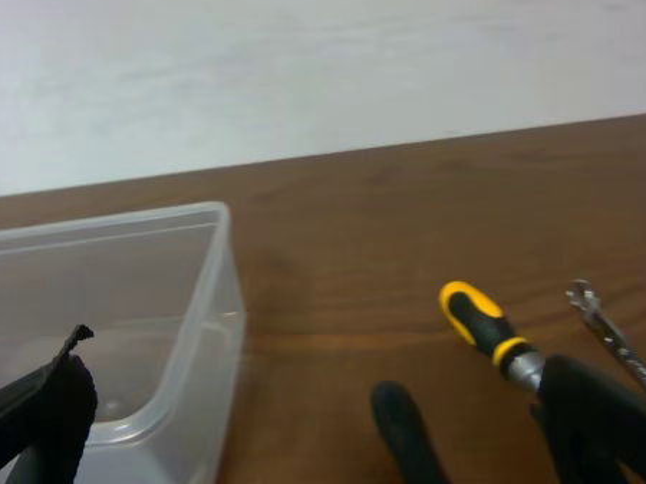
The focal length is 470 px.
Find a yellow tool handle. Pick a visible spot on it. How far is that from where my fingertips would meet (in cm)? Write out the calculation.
Where the fingertips would meet: pixel (310, 394), depth ≈ 9.5 cm
Yellow tool handle: pixel (474, 312), depth ≈ 29.9 cm
Forward = object depth - fingertip depth = 29.9 - 9.5 = 20.4 cm
Right of the fingertips ≈ 10.5 cm
Down from the fingertips ≈ 2.2 cm
Straight-line distance = √(forward² + right² + down²) = √(20.4² + 10.5² + 2.2²) = 23.0 cm
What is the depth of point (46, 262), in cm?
33.7
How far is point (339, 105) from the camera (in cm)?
57.3
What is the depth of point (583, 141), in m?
0.529
